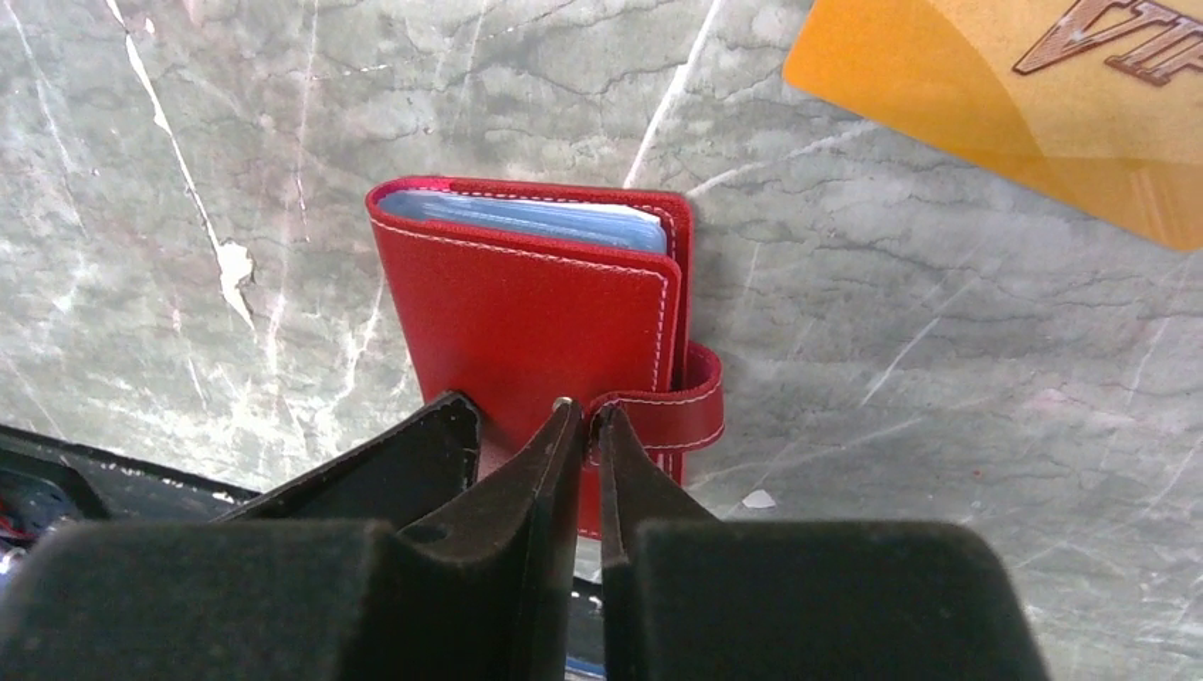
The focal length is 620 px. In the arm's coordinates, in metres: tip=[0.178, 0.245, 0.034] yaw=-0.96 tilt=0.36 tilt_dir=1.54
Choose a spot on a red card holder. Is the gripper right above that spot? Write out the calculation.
Red card holder: at (545, 318)
Spot straight below the gripper: (600, 391)
Offset right in the image ~ -0.013 m
Offset up in the image ~ 0.019 m
Image right, in the arm's axes = (cos(yaw), sin(yaw)) = (cos(-0.96), sin(-0.96)) = (0.574, -0.819)
Image up, in the arm's axes = (-sin(yaw), cos(yaw)) = (0.819, 0.574)
Move = offset right * image right + offset up * image up = -0.013 * (0.574, -0.819) + 0.019 * (0.819, 0.574) = (0.008, 0.022) m
New position = tip + move = (0.178, 0.245) + (0.008, 0.022) = (0.186, 0.267) m
Length of the move = sqrt(0.008**2 + 0.022**2) = 0.023 m
Lined up (within 0.02 m)? 0.023 >= 0.02, so no
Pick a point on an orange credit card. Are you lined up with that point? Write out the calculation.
Orange credit card: at (1041, 85)
Spot straight below the gripper: (600, 391)
Offset right in the image ~ 0.075 m
Offset up in the image ~ 0.076 m
Image right, in the arm's axes = (cos(yaw), sin(yaw)) = (cos(-0.96), sin(-0.96)) = (0.574, -0.819)
Image up, in the arm's axes = (-sin(yaw), cos(yaw)) = (0.819, 0.574)
Move = offset right * image right + offset up * image up = 0.075 * (0.574, -0.819) + 0.076 * (0.819, 0.574) = (0.105, -0.018) m
New position = tip + move = (0.178, 0.245) + (0.105, -0.018) = (0.283, 0.227) m
Length of the move = sqrt(0.105**2 + (-0.018)**2) = 0.107 m
Lined up (within 0.02 m)? 0.107 >= 0.02, so no
